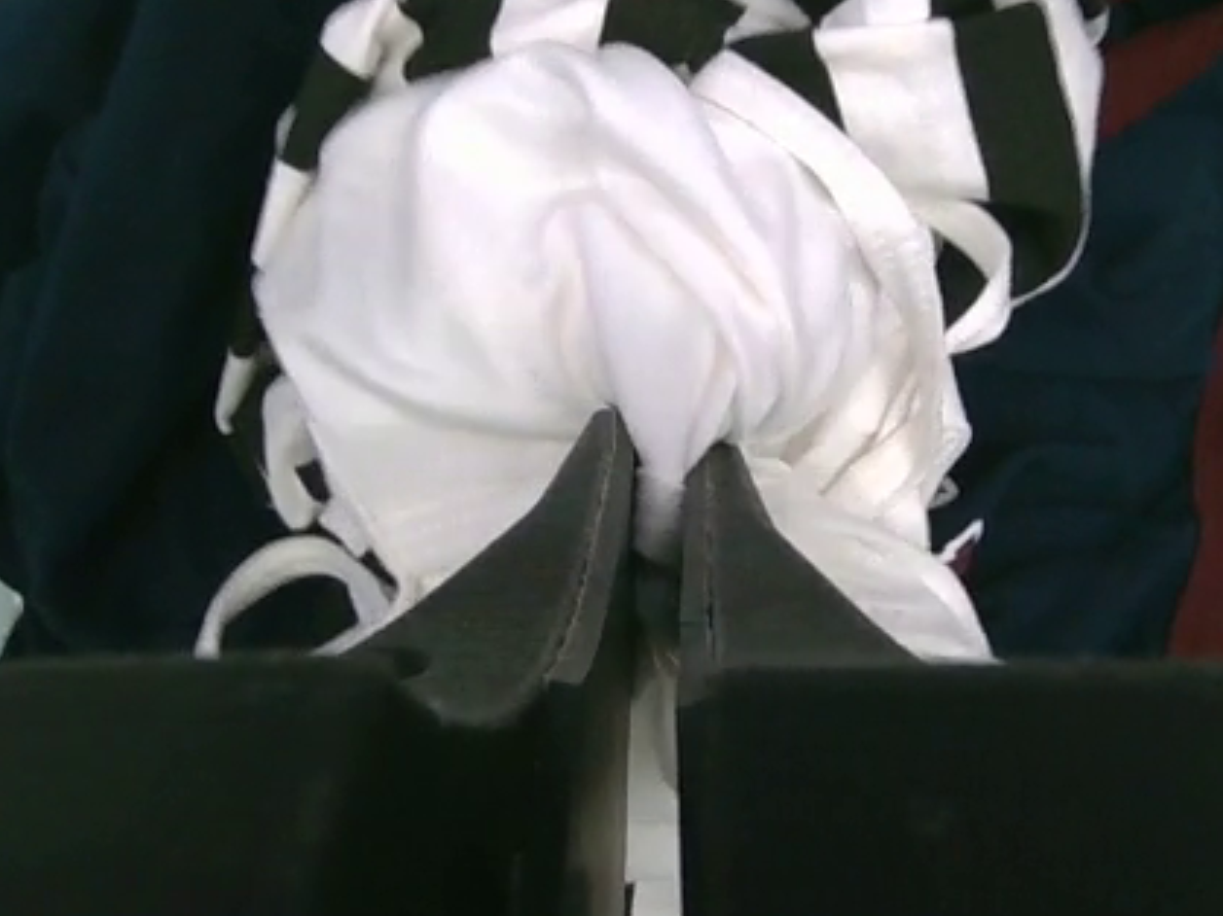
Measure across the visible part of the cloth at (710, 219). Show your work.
Physical span ≈ 12.6 cm
Opposite edges: (273, 178), (1075, 254)
Apparent span = √((1075 - 273)² + (254 - 178)²) = 806 px
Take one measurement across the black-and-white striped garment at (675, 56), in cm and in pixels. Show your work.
Physical span ≈ 12.3 cm
Opposite edges: (334, 18), (1097, 104)
Apparent span = √((1097 - 334)² + (104 - 18)²) = 768 px
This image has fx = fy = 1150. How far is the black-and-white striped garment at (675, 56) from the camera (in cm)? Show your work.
Distance from the camera = focal length · physical span / apparent span = 1150 · 12.3 / 768 = 18.4 cm
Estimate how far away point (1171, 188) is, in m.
0.267
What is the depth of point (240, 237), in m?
0.216
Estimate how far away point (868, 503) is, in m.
0.156
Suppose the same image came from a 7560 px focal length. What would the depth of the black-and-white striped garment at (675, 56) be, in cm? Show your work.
Distance from the camera = focal length · physical span / apparent span = 7560 · 12.3 / 768 = 121.1 cm
